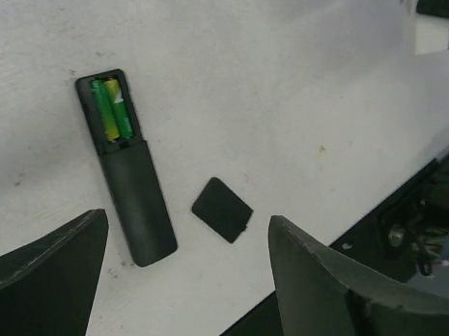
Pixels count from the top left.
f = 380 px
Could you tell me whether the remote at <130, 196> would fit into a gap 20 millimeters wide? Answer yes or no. No
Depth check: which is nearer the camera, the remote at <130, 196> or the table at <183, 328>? The remote
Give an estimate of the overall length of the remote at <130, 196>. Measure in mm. Approx. 148 millimeters
